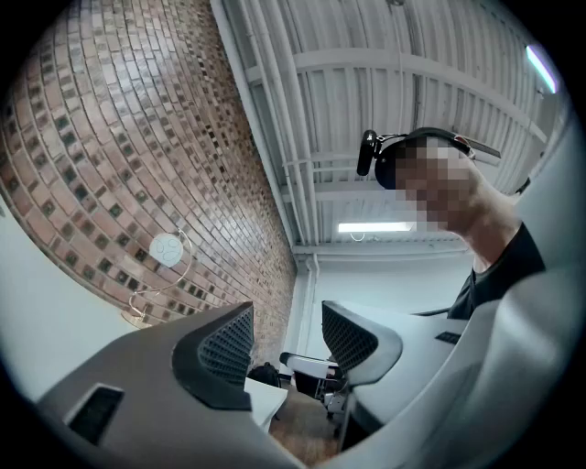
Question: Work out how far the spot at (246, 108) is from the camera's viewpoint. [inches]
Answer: I'd estimate 41.1 in.

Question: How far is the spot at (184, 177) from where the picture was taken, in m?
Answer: Roughly 0.593 m from the viewpoint.

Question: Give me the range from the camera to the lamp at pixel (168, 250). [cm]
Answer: Roughly 39.9 cm from the viewpoint.

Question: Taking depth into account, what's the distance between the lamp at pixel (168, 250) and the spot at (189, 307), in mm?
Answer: Roughly 421 mm.

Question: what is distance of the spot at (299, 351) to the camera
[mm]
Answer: About 2066 mm.

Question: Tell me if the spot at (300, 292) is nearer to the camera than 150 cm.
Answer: no

